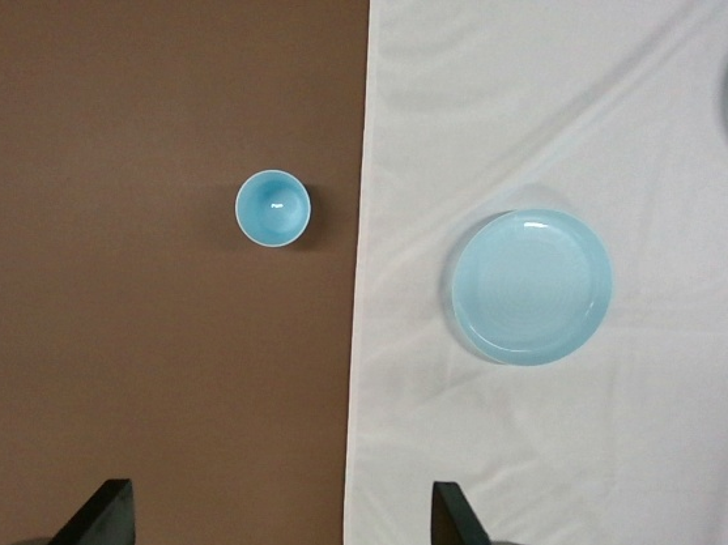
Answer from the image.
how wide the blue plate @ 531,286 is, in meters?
About 0.192m.
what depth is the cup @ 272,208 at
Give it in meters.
About 0.589m.
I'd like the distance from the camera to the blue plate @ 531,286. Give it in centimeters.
About 59.4cm.
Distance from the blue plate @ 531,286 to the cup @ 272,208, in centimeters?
About 31.7cm.
